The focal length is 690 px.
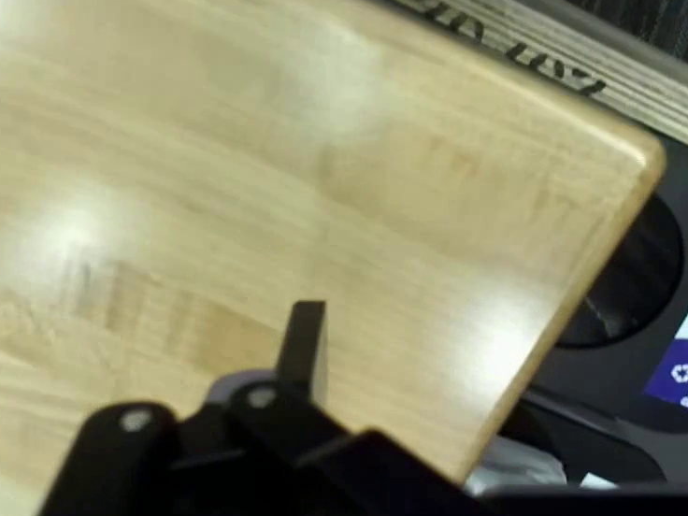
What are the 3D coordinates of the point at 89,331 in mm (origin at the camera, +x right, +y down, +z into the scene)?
(-84, 24, 235)

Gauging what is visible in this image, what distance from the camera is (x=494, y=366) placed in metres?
0.217

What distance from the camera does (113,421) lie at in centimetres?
10.6

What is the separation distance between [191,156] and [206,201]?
0.046 feet

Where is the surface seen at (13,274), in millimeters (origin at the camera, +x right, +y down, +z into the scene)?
(-107, 5, 231)

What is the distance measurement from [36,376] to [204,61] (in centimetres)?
12.7

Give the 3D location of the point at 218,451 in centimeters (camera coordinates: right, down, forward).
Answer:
(-2.0, 3.1, 11.1)

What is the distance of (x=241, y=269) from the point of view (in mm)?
218

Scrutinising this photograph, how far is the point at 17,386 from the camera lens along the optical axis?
9.78 inches

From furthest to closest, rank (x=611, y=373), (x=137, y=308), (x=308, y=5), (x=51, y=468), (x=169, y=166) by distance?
(x=611, y=373) > (x=51, y=468) > (x=137, y=308) > (x=169, y=166) > (x=308, y=5)

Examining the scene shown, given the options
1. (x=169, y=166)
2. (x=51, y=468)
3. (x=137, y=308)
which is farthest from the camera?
(x=51, y=468)

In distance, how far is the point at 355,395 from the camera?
0.750 ft

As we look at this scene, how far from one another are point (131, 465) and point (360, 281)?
0.402 feet

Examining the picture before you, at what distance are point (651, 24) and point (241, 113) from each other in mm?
1071

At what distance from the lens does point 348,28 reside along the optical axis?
187 millimetres

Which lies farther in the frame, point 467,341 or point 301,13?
point 467,341

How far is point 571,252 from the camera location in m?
0.199

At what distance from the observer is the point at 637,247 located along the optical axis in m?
0.678

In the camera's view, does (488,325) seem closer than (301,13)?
No

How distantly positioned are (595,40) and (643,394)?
0.392 metres

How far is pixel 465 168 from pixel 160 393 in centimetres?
12.9

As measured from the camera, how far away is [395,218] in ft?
0.668

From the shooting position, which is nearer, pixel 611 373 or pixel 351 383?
pixel 351 383
